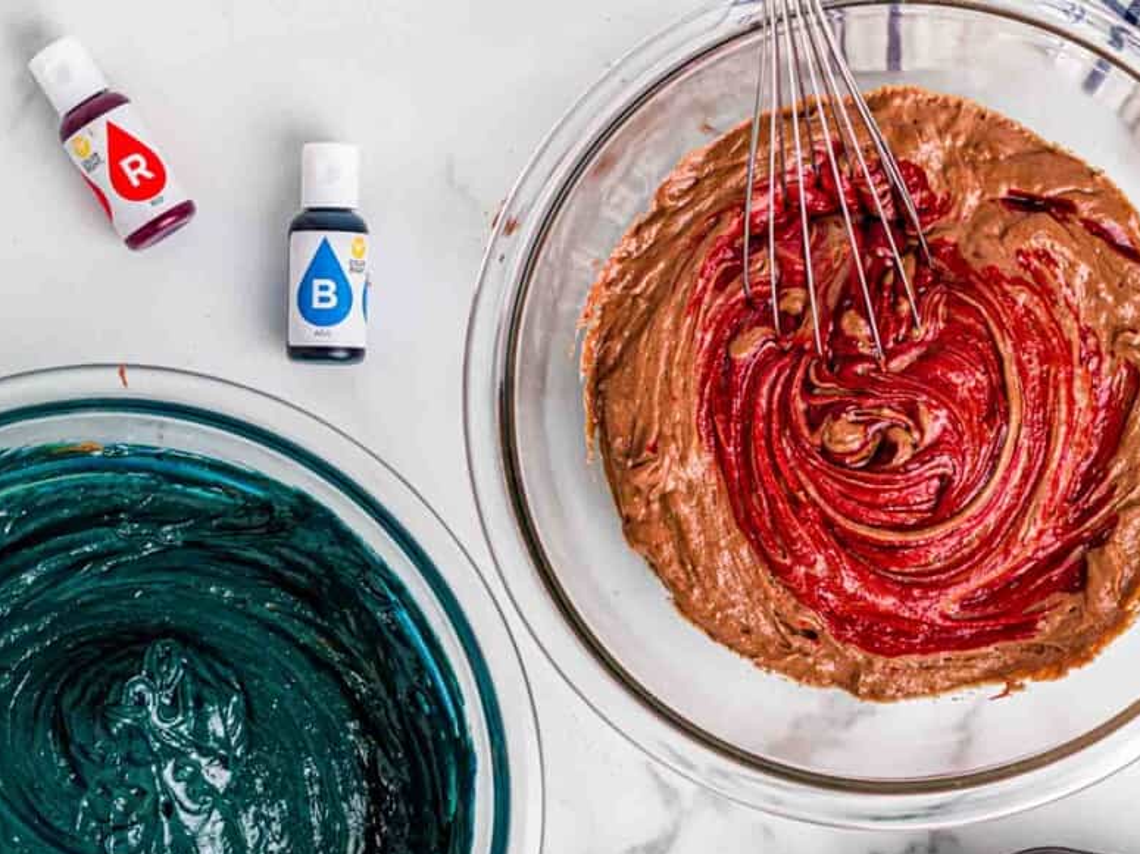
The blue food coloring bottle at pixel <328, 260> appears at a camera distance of 682 mm.
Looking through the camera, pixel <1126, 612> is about 685 mm away.
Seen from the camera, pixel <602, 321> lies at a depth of 688 mm.
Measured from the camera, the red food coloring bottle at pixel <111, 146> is 688 mm away.
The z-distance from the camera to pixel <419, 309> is 706 mm.
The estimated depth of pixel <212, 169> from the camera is 706 mm.
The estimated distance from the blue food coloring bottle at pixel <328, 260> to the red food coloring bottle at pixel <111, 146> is 78 mm.
